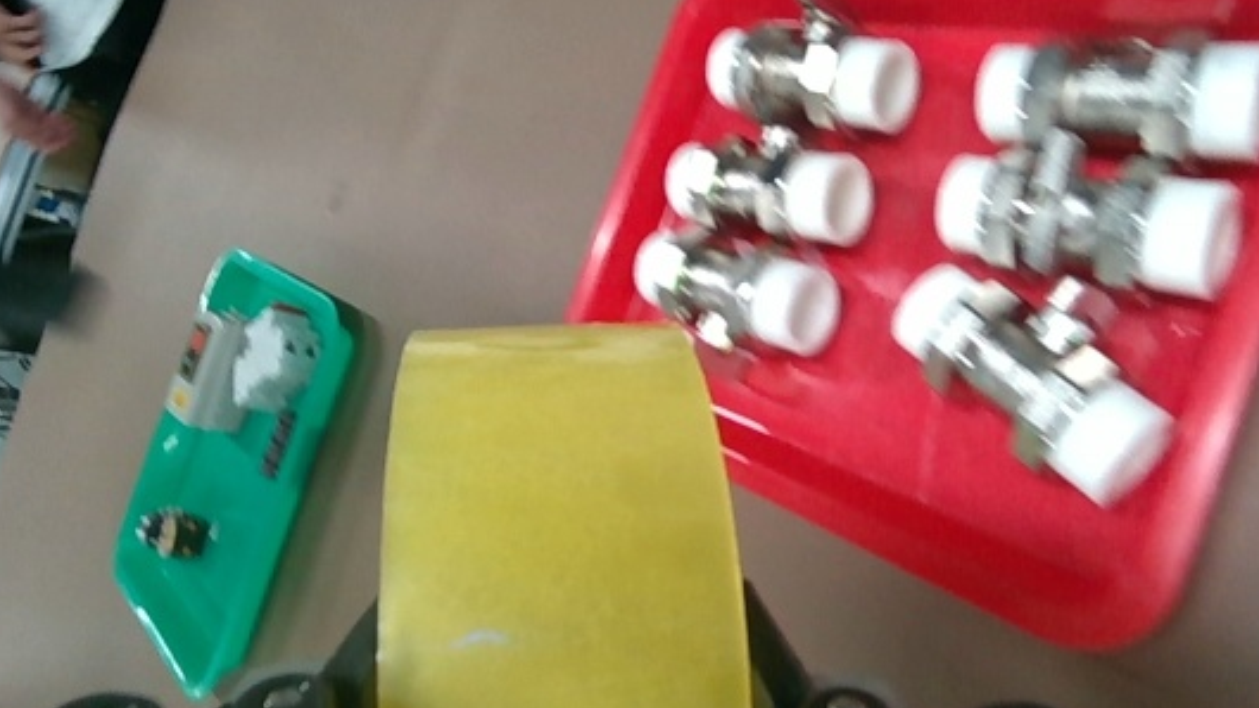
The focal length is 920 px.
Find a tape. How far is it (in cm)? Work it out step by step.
Position in the image: (559, 547)
Edges: (378, 589), (742, 589)
Size in the image = 742 - 378 = 364 px
Real size: about 4.9 cm
Depth = focal length * real size / size in the image = 920 * 4.9 / 364 = 12.4 cm
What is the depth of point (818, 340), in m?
0.433
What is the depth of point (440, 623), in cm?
12.0
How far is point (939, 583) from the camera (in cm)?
36.0
